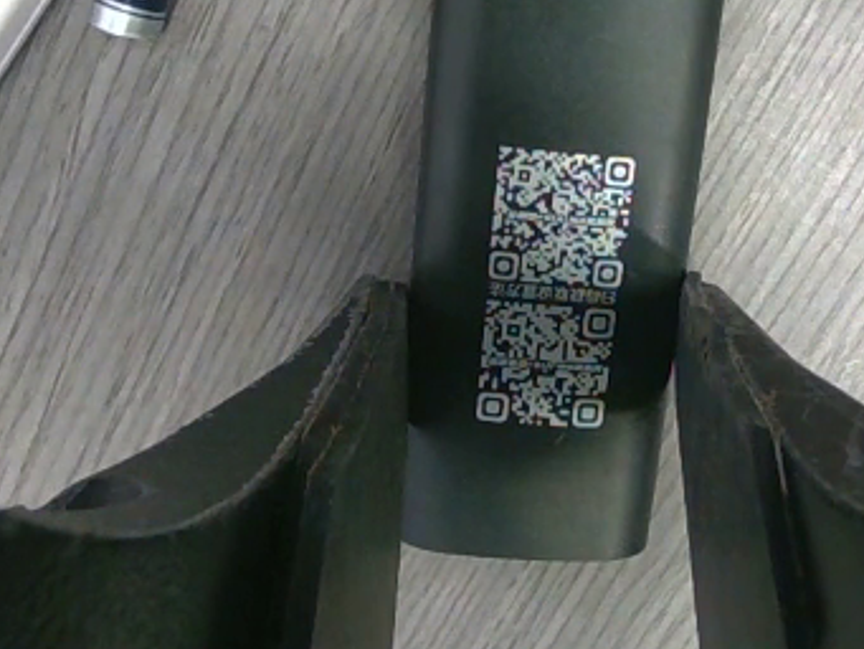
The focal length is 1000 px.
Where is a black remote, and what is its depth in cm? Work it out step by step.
Pixel: (568, 74)
Edges: (432, 46), (712, 69)
Apparent span = √((712 - 432)² + (69 - 46)²) = 281 px
Real span ≈ 3.8 cm
Distance = focal length · real span / apparent span = 1000 · 3.8 / 281 = 13.5 cm
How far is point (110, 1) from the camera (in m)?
0.14
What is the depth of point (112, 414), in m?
0.16
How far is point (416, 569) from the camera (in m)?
0.17
